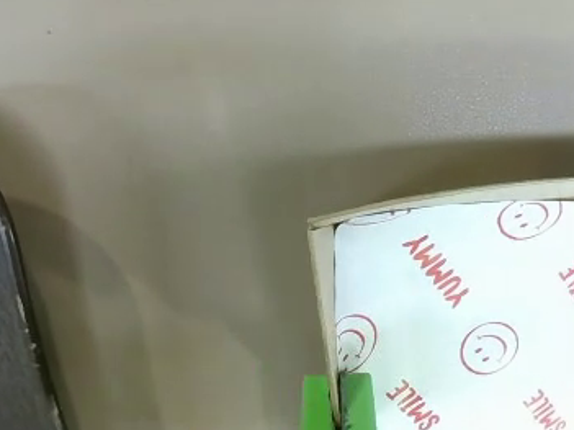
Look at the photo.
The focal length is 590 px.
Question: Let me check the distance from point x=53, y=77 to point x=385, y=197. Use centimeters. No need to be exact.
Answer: about 9 centimeters

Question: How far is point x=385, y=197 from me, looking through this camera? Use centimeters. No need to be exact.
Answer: about 15 centimeters

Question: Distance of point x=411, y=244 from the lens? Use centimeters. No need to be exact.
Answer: about 15 centimeters

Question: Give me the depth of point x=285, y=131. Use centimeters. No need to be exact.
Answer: about 15 centimeters

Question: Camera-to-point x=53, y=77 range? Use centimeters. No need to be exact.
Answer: about 14 centimeters

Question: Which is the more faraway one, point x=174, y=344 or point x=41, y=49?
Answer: point x=174, y=344

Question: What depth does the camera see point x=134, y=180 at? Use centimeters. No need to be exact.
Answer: about 15 centimeters

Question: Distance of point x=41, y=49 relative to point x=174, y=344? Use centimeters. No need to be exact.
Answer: about 9 centimeters

